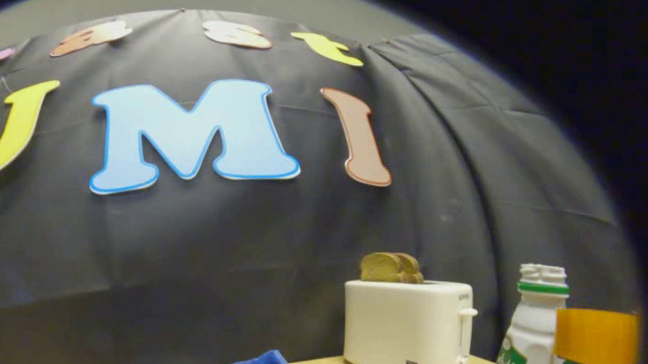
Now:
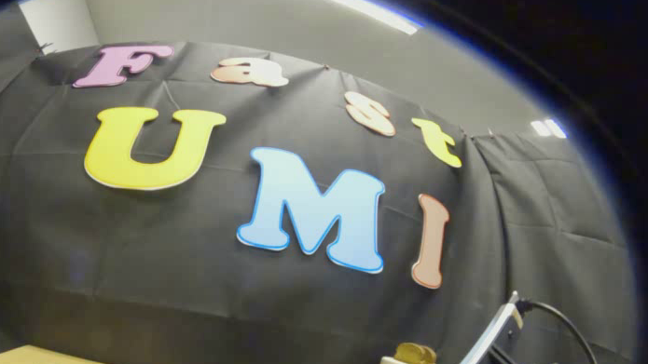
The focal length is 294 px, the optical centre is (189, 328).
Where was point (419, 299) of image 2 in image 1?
[370, 201]
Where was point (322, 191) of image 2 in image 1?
[188, 108]
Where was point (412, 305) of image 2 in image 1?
[364, 210]
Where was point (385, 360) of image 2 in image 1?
[350, 285]
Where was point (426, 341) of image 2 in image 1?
[399, 247]
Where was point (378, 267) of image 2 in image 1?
[293, 170]
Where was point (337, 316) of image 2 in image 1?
[260, 247]
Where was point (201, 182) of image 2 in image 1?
[42, 151]
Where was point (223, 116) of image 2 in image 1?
[57, 81]
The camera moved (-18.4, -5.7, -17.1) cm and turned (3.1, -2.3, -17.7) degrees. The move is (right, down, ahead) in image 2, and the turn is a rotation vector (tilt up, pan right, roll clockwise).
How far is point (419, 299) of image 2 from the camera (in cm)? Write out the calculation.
In image 1: (370, 201)
Lens distortion: too large to triangulate
Depth ≈ 66.8 cm
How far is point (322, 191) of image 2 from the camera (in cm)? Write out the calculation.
In image 1: (188, 108)
Lens distortion: too large to triangulate
Depth ≈ 65.6 cm
